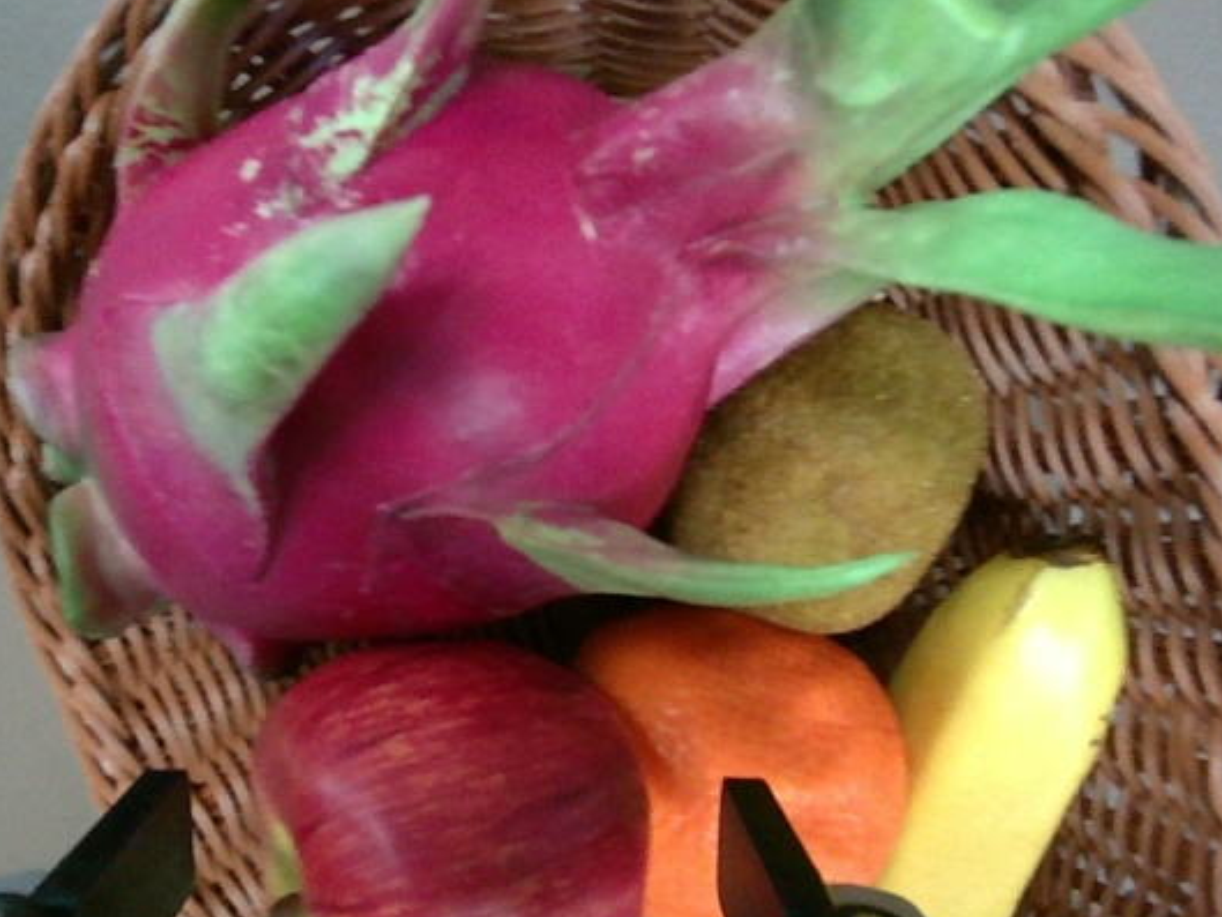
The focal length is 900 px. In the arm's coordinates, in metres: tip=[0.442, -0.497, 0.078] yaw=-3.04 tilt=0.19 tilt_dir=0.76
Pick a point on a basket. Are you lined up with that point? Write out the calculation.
Basket: at (19, 476)
Where the gripper would land: (457, 828)
Error right in the picture ≈ -0.095 m
Error up in the picture ≈ 0.062 m
Picture right, in the arm's axes = (cos(yaw), sin(yaw)) = (cos(-3.04), sin(-3.04)) = (-0.995, -0.101)
Picture up, in the arm's axes = (-sin(yaw), cos(yaw)) = (0.101, -0.995)
Move = error right × picture right + error up × picture up = -0.095 × (-0.995, -0.101) + 0.062 × (0.101, -0.995) = (0.101, -0.052) m
Goal = tip + move = (0.442, -0.497) + (0.101, -0.052) = (0.543, -0.549) m
Distance to move = √(0.101² + (-0.052)²) = 0.114 m
Lined up (within 0.02 m)? 0.114 ≥ 0.02, so no
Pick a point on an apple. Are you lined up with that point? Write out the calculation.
Apple: at (449, 839)
Where the gripper would land: (457, 828)
Error right in the picture ≈ 0.007 m
Error up in the picture ≈ 0.020 m
Picture right, in the arm's axes = (cos(yaw), sin(yaw)) = (cos(-3.04), sin(-3.04)) = (-0.995, -0.101)
Picture up, in the arm's axes = (-sin(yaw), cos(yaw)) = (0.101, -0.995)
Move = error right × picture right + error up × picture up = 0.007 × (-0.995, -0.101) + 0.020 × (0.101, -0.995) = (-0.005, -0.021) m
Goal = tip + move = (0.442, -0.497) + (-0.005, -0.021) = (0.437, -0.518) m
Distance to move = √((-0.005)² + (-0.021)²) = 0.022 m
Lined up (within 0.02 m)? 0.022 ≥ 0.02, so no
